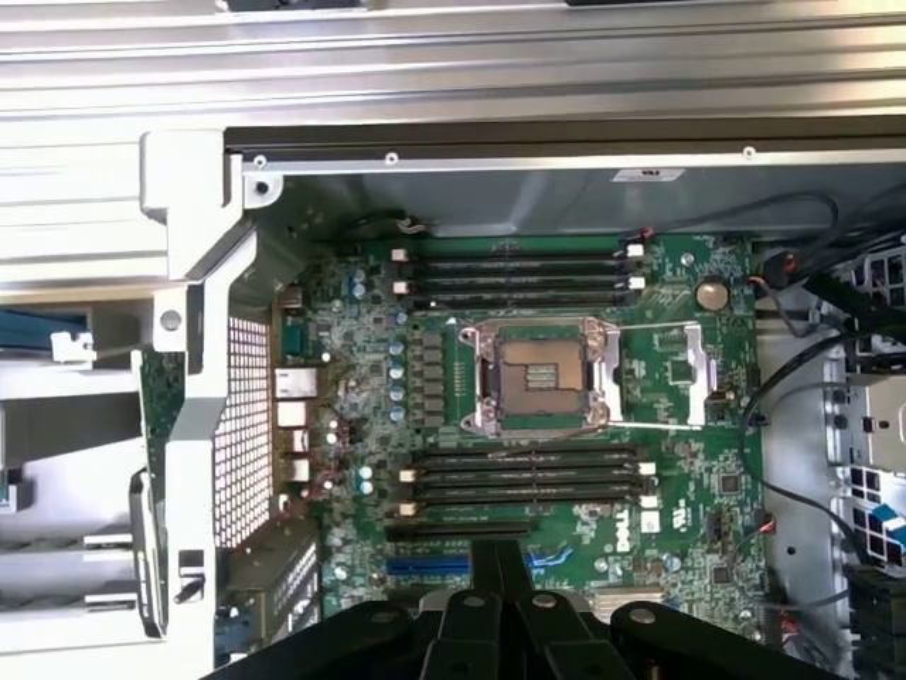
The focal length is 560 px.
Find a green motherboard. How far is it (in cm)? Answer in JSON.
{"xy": [633, 503], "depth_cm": 35.7}
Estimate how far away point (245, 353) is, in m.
0.286
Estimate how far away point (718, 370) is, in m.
0.361
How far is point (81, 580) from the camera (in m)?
0.356
